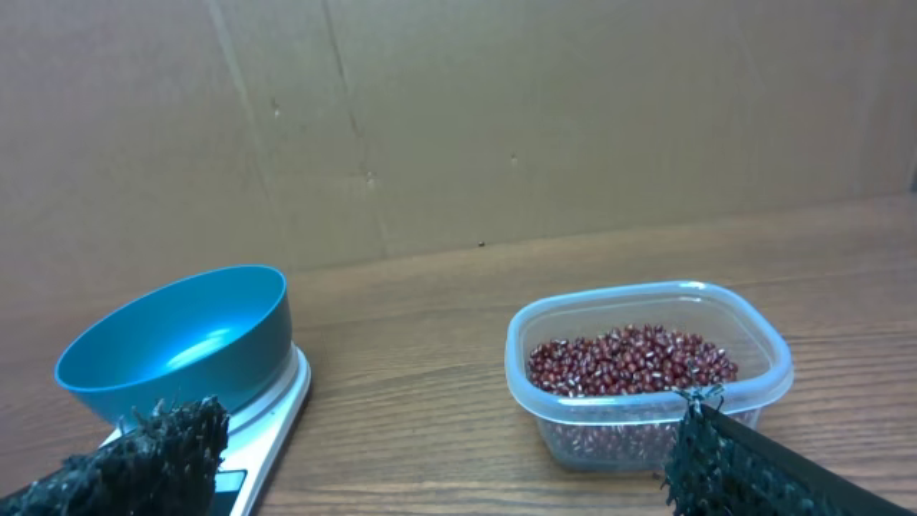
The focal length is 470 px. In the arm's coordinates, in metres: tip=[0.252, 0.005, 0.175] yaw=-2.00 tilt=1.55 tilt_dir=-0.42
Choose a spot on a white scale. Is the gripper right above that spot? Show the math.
White scale: pixel (262, 420)
Where the gripper would land: below the image
Gap right in the image ≈ -0.180 m
Gap up in the image ≈ 0.195 m
Image right, in the arm's axes = (cos(yaw), sin(yaw)) = (cos(-2.00), sin(-2.00)) = (-0.416, -0.909)
Image up, in the arm's axes = (-sin(yaw), cos(yaw)) = (0.909, -0.416)
Move = gap right * image right + gap up * image up = -0.180 * (-0.416, -0.909) + 0.195 * (0.909, -0.416) = (0.252, 0.082) m
Target = tip + move = (0.252, 0.005) + (0.252, 0.082) = (0.504, 0.087) m
Length of the move = sqrt(0.252^2 + 0.082^2) = 0.265 m
Lined up (within 0.02 m)? 0.265 >= 0.02, so no
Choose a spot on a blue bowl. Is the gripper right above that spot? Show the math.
Blue bowl: pixel (189, 344)
Where the gripper would land: below the image
Gap right in the image ≈ -0.278 m
Gap up in the image ≈ 0.280 m
Image right, in the arm's axes = (cos(yaw), sin(yaw)) = (cos(-2.00), sin(-2.00)) = (-0.416, -0.909)
Image up, in the arm's axes = (-sin(yaw), cos(yaw)) = (0.909, -0.416)
Move = gap right * image right + gap up * image up = -0.278 * (-0.416, -0.909) + 0.280 * (0.909, -0.416) = (0.370, 0.136) m
Target = tip + move = (0.252, 0.005) + (0.370, 0.136) = (0.622, 0.141) m
Length of the move = sqrt(0.370^2 + 0.136^2) = 0.394 m
Lined up (within 0.02 m)? 0.394 >= 0.02, so no
